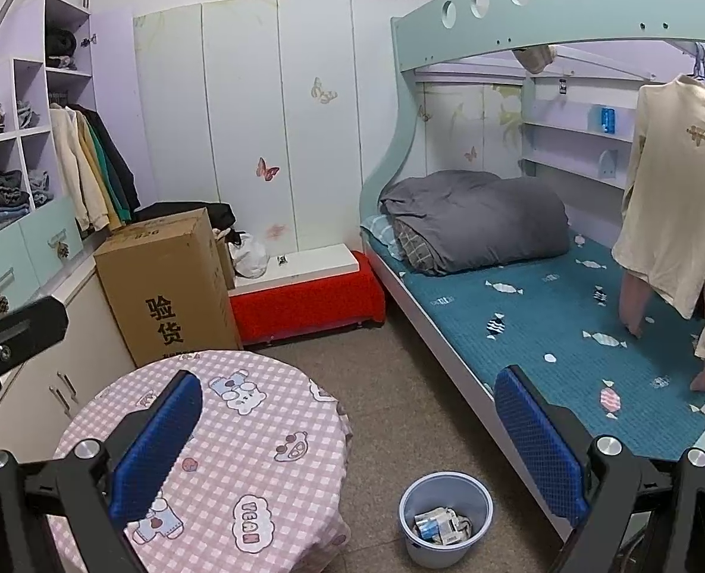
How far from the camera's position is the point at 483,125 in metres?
2.008

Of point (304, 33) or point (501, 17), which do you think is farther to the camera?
point (304, 33)

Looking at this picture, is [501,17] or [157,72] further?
[157,72]

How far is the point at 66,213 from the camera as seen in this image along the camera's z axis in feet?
3.531

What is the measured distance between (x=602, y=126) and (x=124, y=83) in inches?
95.49

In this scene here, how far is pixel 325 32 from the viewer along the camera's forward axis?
1.583 meters

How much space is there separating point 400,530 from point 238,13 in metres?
2.336

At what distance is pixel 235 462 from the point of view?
1.680 ft

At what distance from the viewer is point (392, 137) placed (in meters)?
1.928

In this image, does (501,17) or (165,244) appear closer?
(501,17)

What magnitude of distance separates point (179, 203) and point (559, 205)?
6.310 feet

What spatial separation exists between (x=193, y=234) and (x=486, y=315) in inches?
43.11

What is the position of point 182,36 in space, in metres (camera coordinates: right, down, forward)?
(-0.869, -1.264, 1.407)

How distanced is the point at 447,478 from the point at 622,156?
167.9cm

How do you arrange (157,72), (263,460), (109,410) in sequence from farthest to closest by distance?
(157,72) → (109,410) → (263,460)

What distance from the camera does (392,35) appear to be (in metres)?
1.661

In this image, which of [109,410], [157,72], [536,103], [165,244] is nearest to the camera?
[109,410]

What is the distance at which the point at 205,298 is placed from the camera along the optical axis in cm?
132.8

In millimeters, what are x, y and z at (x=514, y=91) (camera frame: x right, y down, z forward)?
(1047, -1233, 1943)

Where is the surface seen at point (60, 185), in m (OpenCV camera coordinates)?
(-1.152, -0.380, 1.066)

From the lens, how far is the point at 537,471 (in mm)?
80

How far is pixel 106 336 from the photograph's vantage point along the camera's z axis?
1.176 m

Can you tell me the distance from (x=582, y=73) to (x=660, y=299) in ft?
4.141
